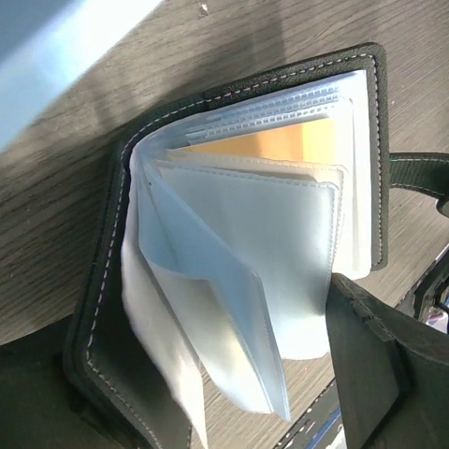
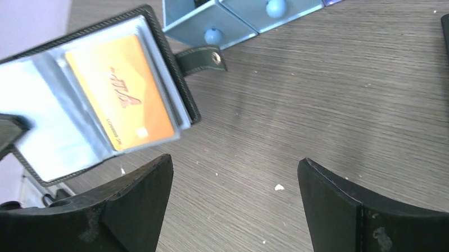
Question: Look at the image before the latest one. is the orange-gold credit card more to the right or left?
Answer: right

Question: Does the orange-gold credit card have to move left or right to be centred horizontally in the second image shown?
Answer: right

